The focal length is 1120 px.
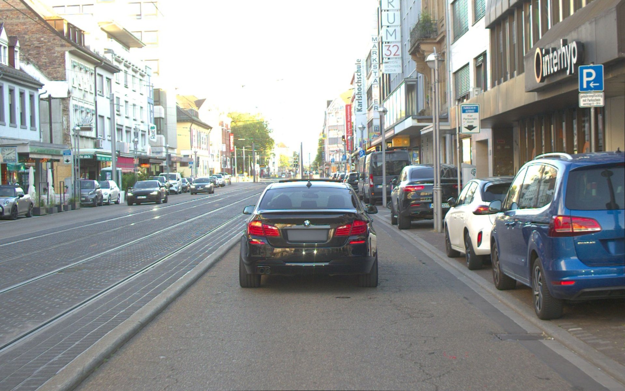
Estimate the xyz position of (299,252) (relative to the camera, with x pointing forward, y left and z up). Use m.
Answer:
(13.93, 0.13, -0.75)

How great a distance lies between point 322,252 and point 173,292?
1917 mm

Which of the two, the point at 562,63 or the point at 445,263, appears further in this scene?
the point at 562,63

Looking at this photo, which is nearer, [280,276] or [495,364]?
[495,364]

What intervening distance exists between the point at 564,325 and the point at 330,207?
367 cm

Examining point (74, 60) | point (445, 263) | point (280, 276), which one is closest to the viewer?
point (280, 276)

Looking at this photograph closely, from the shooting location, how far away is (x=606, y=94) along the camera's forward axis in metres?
17.9

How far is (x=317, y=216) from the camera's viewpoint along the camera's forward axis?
552 inches

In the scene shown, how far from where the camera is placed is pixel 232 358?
951cm

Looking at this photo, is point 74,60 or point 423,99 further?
point 74,60

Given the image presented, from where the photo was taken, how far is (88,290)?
14685 mm

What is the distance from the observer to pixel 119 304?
1280 cm

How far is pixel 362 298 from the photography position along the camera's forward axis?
1401 centimetres

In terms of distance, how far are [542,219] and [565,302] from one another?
1.06m

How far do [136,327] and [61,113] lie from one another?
222ft

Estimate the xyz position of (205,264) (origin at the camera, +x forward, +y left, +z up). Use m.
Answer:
(18.44, 1.73, -1.19)

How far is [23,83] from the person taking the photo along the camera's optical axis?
62149 millimetres

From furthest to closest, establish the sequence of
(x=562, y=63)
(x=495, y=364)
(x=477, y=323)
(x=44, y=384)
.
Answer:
(x=562, y=63), (x=477, y=323), (x=495, y=364), (x=44, y=384)

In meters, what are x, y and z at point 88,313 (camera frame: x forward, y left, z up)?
(12.16, 2.42, -1.32)

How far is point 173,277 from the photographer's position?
52.7ft

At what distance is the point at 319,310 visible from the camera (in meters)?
12.9

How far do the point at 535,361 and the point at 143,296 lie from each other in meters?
5.72

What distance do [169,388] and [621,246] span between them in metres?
4.93
